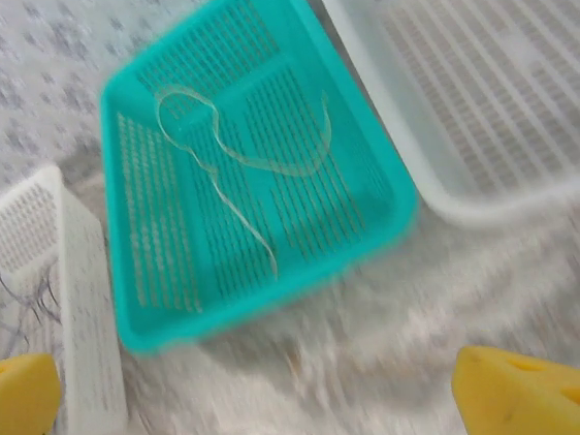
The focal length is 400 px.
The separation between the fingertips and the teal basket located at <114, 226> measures 328 mm.
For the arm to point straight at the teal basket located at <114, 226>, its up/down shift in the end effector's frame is 104 mm down.
